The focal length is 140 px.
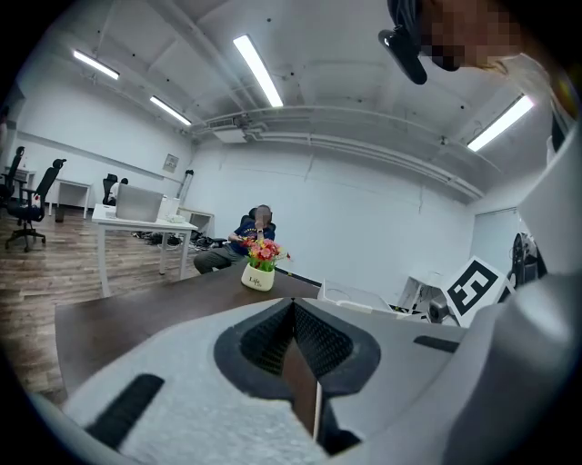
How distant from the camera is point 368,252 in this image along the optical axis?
2.37 metres

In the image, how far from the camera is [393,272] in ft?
7.21

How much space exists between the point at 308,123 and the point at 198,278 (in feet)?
11.35

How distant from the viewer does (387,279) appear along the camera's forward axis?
2222mm

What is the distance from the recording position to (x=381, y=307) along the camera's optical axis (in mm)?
398

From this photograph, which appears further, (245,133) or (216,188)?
(216,188)

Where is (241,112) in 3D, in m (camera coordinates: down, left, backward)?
(-2.355, 0.969, -2.116)

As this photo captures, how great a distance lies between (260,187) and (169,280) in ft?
8.39

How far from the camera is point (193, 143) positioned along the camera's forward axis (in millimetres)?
3774

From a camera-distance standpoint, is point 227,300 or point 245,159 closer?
point 227,300

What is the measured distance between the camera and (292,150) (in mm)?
2962

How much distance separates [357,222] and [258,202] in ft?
7.15

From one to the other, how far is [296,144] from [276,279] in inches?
128.62

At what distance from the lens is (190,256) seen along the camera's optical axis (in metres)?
2.11

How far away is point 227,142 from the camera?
127.28 inches

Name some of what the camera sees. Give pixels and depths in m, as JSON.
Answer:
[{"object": "flower pot", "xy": [258, 272], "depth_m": 0.475}]

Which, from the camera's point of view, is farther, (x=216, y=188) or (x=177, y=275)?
(x=216, y=188)

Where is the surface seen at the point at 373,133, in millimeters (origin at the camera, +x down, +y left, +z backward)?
(-2005, -1712, -2218)
